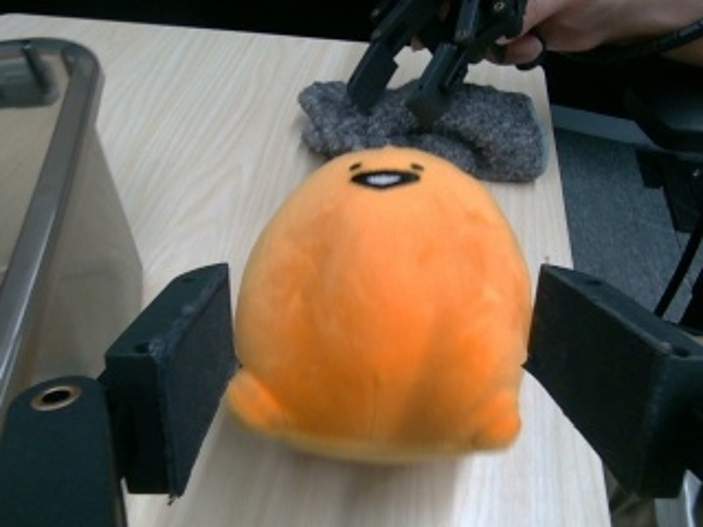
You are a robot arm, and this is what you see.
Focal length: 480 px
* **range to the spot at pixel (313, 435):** 17.2 centimetres
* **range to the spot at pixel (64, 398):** 6.5 centimetres
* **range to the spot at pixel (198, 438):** 8.2 centimetres
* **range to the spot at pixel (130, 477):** 7.1 centimetres
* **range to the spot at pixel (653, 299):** 108.3 centimetres
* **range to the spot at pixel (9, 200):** 26.7 centimetres
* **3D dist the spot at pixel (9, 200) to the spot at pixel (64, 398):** 26.1 centimetres
